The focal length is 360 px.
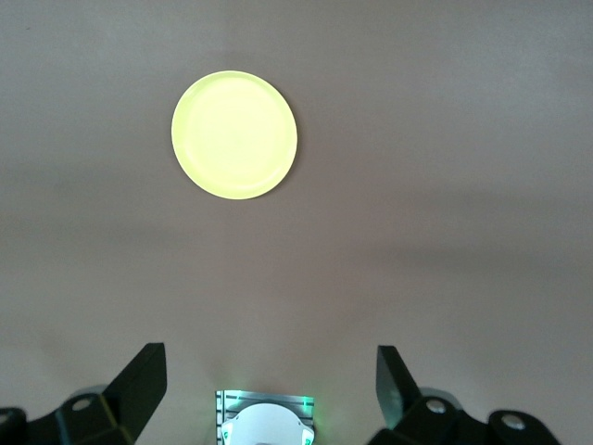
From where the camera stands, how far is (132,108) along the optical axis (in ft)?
1.760

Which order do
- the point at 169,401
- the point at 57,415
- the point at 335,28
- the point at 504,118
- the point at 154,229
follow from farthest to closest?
1. the point at 169,401
2. the point at 154,229
3. the point at 504,118
4. the point at 335,28
5. the point at 57,415

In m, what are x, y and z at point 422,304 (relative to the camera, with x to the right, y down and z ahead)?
(0.219, 0.142, 0.632)

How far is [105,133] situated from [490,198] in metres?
0.611

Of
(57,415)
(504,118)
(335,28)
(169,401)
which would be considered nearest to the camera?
(57,415)

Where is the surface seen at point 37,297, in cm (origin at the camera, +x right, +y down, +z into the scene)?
(-48.1, 13.5, 65.3)

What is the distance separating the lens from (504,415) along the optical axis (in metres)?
0.099

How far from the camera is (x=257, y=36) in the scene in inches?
19.63

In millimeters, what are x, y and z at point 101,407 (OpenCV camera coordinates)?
(-59, 54, 105)

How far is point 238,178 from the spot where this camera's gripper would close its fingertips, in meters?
0.429

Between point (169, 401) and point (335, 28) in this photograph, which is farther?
point (169, 401)

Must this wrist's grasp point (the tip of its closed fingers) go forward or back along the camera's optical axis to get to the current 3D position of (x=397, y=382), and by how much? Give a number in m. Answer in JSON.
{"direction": "back", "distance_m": 0.044}

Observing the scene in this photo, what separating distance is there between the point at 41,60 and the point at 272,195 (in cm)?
39.0

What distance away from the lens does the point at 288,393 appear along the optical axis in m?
0.709

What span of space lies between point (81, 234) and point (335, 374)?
526mm

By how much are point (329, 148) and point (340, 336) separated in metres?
0.344

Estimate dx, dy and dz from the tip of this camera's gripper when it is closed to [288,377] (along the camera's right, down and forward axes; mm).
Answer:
(-9, 240, 532)

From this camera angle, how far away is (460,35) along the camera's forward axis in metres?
0.490

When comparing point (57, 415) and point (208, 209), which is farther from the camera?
point (208, 209)

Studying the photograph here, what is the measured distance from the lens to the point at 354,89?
0.518m

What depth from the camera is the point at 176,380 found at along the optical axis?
0.707 m

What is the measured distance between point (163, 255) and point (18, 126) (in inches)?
11.64

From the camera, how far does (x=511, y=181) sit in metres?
0.554

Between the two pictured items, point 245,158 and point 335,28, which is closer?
point 335,28

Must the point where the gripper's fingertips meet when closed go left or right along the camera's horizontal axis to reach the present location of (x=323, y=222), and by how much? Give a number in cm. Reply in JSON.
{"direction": "right", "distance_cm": 5.2}

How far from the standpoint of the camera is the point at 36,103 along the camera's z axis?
1.766ft

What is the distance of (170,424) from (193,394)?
99 mm
